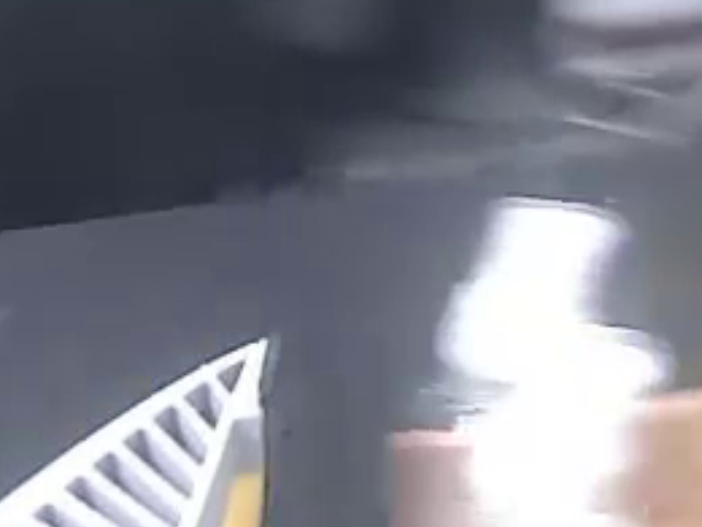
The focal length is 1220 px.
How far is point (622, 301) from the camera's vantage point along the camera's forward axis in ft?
1.649

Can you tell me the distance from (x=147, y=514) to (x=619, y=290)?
427 mm

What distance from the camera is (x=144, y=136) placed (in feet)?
2.440

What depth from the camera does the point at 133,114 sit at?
2.401 ft

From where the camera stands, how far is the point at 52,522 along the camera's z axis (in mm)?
100

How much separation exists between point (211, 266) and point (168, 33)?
0.224 meters

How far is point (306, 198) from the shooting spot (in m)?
0.583

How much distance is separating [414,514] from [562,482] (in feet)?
0.173

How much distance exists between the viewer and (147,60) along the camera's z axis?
0.720 metres

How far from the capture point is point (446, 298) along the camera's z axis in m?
0.517

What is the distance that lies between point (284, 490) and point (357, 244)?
14.0 centimetres

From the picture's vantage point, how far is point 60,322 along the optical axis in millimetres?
536

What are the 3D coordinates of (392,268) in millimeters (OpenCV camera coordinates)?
(18, 2, 536)

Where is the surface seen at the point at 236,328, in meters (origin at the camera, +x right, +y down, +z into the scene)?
(-0.048, 0.027, 0.519)

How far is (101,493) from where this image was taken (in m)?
0.103

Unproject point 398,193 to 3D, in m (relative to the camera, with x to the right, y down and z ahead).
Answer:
(0.022, -0.033, 0.579)
